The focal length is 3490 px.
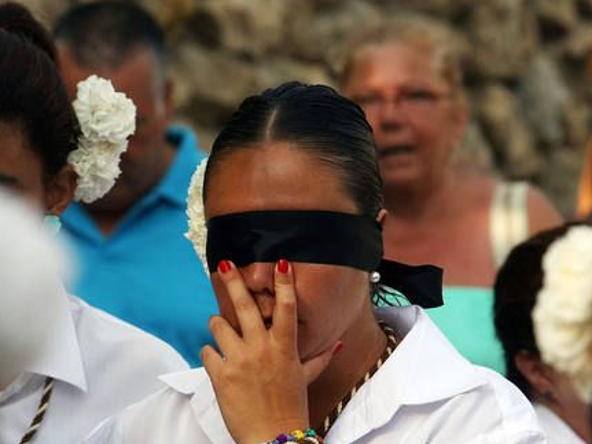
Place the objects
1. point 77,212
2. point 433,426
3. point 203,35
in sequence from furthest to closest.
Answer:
point 203,35 > point 77,212 > point 433,426

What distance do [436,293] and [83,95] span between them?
1192mm

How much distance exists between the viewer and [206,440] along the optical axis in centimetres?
507

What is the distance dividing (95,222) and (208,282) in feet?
1.91

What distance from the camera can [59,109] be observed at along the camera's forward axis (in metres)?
5.99

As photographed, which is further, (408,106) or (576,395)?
(408,106)

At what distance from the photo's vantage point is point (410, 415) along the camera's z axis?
481cm

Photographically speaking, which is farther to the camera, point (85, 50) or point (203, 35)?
point (203, 35)

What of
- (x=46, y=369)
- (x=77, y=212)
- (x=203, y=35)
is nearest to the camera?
(x=46, y=369)

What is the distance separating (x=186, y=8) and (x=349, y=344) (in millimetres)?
7002

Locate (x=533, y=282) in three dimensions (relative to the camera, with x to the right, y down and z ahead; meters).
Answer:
(0.42, 0.11, 6.16)

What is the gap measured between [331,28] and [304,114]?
814cm

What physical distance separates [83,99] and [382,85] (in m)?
2.39

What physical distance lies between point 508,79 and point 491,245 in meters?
6.84

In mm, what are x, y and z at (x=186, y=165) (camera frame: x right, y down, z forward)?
(-272, -139, 8634)

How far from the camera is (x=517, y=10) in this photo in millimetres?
15000

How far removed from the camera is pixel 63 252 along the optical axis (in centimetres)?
244

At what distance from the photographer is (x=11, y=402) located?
224 inches

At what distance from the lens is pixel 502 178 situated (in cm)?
1496

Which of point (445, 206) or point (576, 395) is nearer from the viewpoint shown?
point (576, 395)

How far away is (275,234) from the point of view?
477 centimetres

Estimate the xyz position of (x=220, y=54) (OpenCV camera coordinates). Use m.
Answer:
(-0.26, -0.58, 12.14)

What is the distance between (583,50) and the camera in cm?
1604
